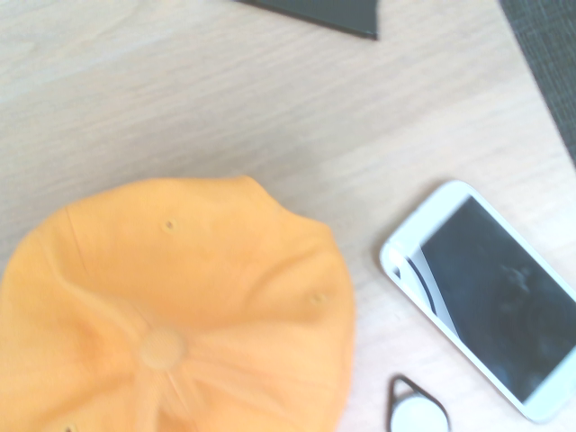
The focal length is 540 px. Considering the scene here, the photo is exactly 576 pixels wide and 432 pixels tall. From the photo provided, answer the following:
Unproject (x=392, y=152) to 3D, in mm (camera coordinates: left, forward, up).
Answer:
(-58, 306, 33)

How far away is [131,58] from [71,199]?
84 mm

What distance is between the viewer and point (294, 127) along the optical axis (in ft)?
1.00

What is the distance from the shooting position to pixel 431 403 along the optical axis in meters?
0.30

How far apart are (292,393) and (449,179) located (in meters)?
0.16

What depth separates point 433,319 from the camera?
0.30 m

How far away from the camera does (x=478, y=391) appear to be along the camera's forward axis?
30.2 centimetres

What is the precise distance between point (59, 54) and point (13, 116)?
0.137 feet

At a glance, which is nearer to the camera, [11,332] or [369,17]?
[11,332]

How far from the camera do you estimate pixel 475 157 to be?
30.8 cm

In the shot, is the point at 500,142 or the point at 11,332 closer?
the point at 11,332

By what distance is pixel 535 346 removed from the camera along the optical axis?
29.8 centimetres

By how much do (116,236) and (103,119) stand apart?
90 millimetres

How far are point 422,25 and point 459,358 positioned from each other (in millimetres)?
187

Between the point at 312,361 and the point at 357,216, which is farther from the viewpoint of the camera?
the point at 357,216

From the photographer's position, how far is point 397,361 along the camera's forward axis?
302 millimetres

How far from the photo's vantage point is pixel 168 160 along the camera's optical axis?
0.988 feet

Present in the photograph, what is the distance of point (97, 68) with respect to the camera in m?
0.30

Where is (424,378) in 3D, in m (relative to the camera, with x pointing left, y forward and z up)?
(-0.074, 0.302, -0.092)

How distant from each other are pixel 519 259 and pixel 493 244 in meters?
0.02

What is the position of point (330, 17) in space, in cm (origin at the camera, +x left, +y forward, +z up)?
(-2.3, 30.2, 10.7)
